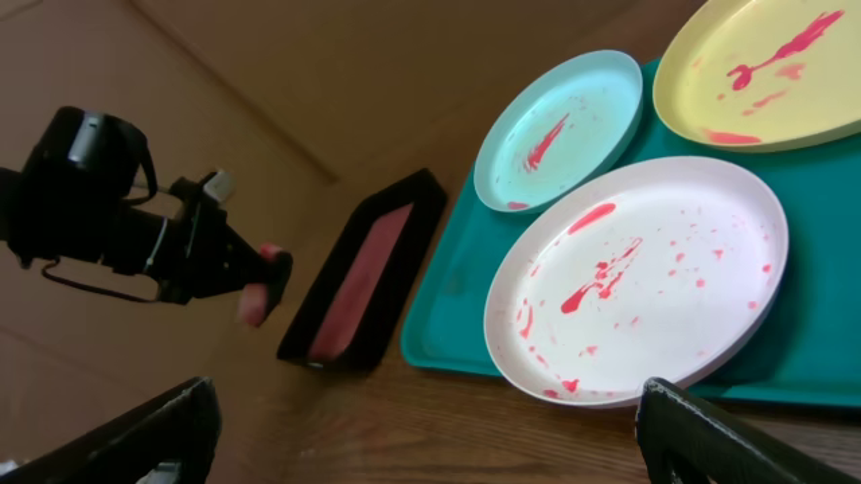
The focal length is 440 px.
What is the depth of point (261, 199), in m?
1.027
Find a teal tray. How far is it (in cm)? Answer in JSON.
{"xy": [797, 365], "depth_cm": 19.4}
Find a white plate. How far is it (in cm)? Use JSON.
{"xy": [662, 241], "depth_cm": 27.4}
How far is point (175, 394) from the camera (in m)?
0.081
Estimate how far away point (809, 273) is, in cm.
21.2
